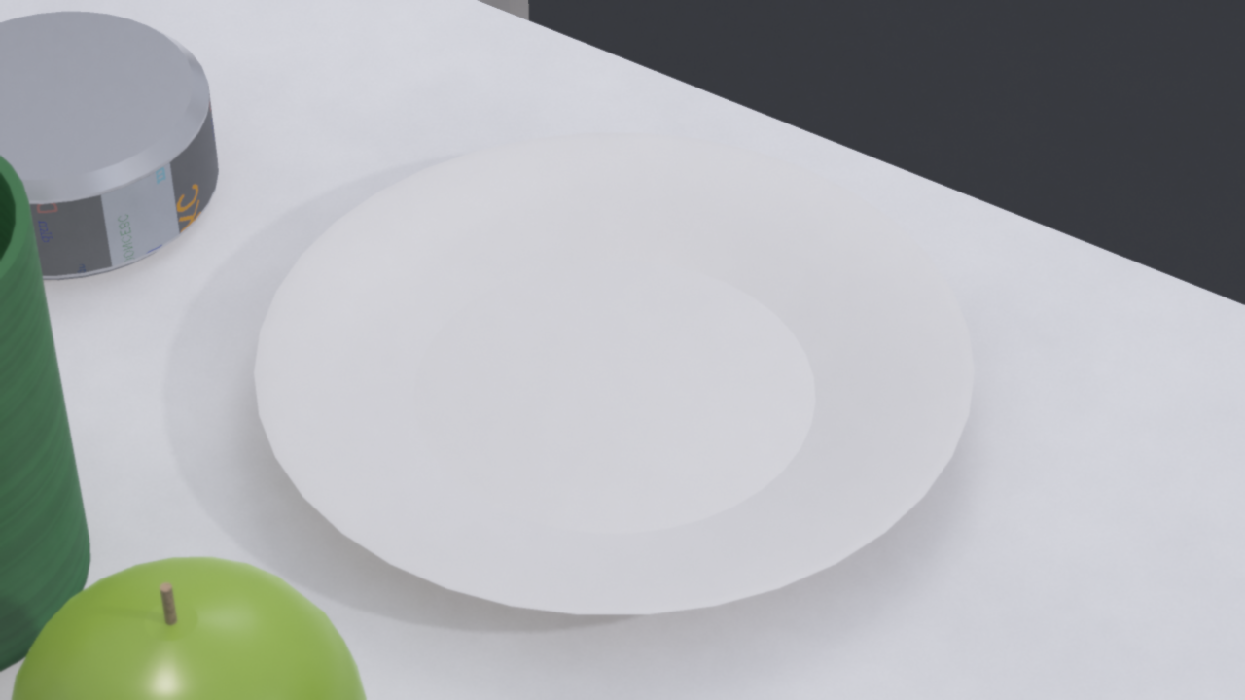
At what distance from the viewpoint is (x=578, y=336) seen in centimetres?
75.9

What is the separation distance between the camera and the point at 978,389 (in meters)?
0.749

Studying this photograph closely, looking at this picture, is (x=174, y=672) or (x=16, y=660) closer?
(x=174, y=672)

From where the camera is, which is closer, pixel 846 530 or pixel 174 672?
pixel 174 672

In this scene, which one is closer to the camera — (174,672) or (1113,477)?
(174,672)

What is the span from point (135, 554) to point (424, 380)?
9.0 cm

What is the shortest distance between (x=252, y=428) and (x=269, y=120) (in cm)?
13.1

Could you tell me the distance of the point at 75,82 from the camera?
2.596 ft

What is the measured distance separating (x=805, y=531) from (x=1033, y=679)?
0.065 metres

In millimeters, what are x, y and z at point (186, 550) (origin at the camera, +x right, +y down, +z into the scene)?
(-107, 49, 706)

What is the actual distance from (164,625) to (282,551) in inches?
4.53

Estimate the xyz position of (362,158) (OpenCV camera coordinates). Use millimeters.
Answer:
(-75, -55, 822)

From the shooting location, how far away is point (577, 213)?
2.584 ft

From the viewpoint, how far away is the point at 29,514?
65.9 cm

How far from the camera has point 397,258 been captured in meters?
0.770

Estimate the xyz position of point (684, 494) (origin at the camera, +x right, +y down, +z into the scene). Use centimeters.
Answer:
(1.5, 3.6, 71.5)

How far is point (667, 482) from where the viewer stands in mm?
718

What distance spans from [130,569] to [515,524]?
4.77 inches

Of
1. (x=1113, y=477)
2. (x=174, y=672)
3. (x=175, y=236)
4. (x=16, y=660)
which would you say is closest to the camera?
(x=174, y=672)

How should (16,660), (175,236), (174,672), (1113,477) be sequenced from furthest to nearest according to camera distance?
1. (175,236)
2. (1113,477)
3. (16,660)
4. (174,672)

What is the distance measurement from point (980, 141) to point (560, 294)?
3.901ft

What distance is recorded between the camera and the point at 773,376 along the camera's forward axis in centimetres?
74.7

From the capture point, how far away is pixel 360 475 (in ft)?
2.320
